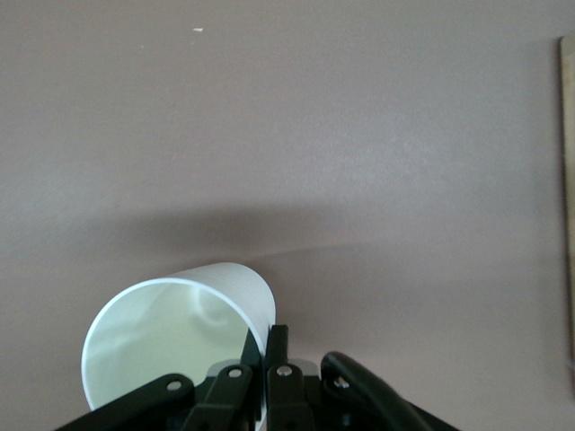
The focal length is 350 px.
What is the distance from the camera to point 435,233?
22.8cm

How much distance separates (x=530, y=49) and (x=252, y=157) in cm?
18.9

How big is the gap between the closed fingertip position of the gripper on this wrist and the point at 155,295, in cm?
6.3

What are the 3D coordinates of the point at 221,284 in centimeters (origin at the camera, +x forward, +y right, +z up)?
(14.4, -2.8, -2.8)

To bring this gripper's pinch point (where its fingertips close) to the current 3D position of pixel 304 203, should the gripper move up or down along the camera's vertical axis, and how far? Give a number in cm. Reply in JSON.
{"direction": "up", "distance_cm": 6.9}

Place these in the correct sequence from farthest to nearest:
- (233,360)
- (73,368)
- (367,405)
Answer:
(73,368) > (233,360) > (367,405)

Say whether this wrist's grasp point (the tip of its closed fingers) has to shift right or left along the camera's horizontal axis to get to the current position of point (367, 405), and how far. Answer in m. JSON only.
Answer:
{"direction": "right", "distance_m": 0.033}

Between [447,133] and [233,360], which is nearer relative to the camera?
[233,360]

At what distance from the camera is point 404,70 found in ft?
0.731

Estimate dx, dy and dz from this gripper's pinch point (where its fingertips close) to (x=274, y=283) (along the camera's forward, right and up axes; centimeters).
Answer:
(7.1, 0.1, 1.5)

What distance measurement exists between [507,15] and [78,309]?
346 millimetres

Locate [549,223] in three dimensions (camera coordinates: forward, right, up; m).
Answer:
(0.224, 0.169, -0.004)

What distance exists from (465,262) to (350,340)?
0.303ft

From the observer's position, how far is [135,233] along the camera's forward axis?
0.778 feet

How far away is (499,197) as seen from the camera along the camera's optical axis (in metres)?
0.224

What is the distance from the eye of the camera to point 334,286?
0.233m

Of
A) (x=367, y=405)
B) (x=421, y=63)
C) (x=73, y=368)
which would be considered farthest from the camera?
(x=73, y=368)

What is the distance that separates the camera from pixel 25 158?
238mm

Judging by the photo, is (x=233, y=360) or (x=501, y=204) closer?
(x=233, y=360)

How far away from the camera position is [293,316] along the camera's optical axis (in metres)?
0.235

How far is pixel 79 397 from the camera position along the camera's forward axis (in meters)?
0.246

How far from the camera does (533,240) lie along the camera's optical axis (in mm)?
225

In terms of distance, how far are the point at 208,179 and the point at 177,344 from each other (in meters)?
0.105

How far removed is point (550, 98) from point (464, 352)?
0.174 metres

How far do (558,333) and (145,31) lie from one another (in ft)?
1.111

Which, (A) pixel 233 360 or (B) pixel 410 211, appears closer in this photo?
(A) pixel 233 360

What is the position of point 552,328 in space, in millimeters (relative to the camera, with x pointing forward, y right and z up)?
(227, 173, -74)
